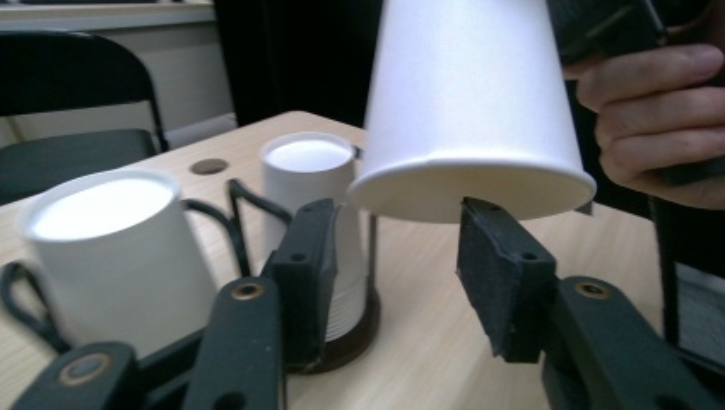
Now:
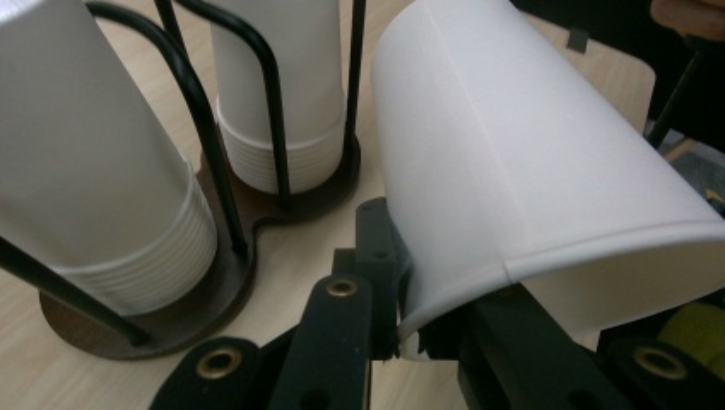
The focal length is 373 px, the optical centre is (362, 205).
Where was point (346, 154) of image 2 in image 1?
[368, 309]
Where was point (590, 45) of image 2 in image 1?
[597, 207]
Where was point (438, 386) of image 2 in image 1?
out of view
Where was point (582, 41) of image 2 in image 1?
[588, 205]
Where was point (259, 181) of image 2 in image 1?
hidden
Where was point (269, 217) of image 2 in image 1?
[294, 365]
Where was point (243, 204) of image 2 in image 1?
hidden
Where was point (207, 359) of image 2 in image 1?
on the gripper
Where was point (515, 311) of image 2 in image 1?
on the gripper
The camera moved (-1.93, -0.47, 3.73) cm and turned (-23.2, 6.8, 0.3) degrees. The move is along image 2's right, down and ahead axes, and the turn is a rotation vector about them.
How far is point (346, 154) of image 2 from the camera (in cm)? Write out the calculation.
Same point in image 1: (368, 309)
Lens distortion: small
Corrected for the turn = (368, 309) rotated by (23.2, -6.8, -0.3) degrees = (324, 155)
Parallax in x = 324 - 346 = -22 px
Pixels from centre = 324 - 362 = -38 px
Depth = (focal length * move right - pixels from centre * move ahead) / parallax = (373 * (-1.93) - (-38) * 3.73) / (-22) = (-719.89 - (-141.74)) / (-22) = -578.15 / (-22) = 26.3 cm
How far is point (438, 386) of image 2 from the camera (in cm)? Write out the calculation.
Same point in image 1: out of view, so can't triangulate
Estimated depth ≈ 19.3 cm
